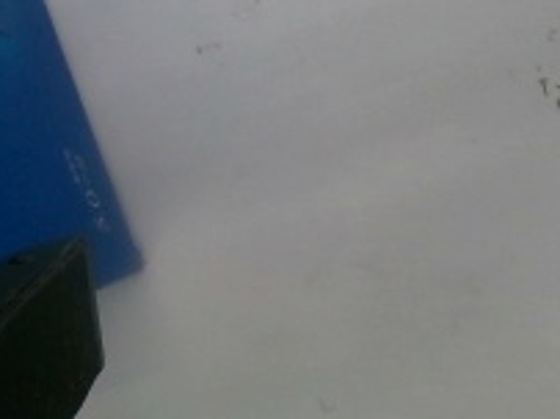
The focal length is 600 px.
Looking at this photo, what's the depth of point <64, 194> (m)? Round it. Tell me briefly. -> Roughly 0.21 m.
Estimate, in the real 3D scene, the distance from point <26, 1> to point <64, 194>. Use m. Round it. Tell me briefly. -> About 0.08 m, straight-line.
Depth to point <1, 216>, please. Use m. Round it. Tell me briefly. -> About 0.17 m.
